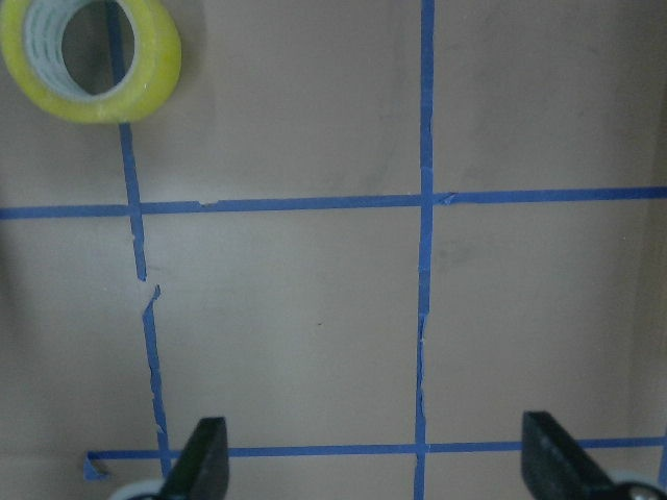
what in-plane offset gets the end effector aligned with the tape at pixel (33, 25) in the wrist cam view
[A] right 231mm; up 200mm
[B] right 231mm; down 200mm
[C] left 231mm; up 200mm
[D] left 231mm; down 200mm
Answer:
[C] left 231mm; up 200mm
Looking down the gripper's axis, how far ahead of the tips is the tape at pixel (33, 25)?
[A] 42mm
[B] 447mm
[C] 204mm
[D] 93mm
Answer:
[C] 204mm
